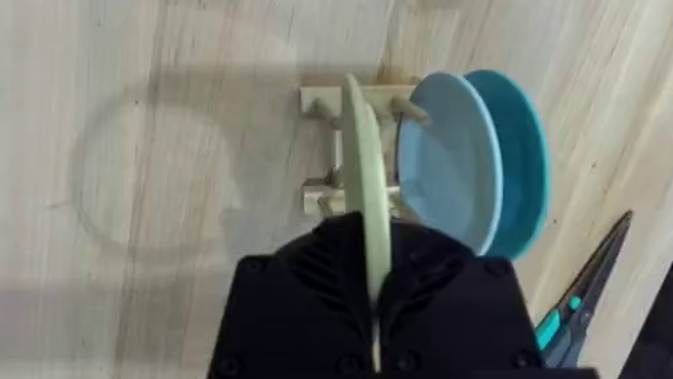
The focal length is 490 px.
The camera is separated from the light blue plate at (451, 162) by 10.6 in.
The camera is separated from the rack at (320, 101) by 12.0 in.
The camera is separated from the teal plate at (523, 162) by 9.4 in.
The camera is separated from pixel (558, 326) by 16.1 in.
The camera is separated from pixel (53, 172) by 12.2 in.
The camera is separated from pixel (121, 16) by 11.3 in.
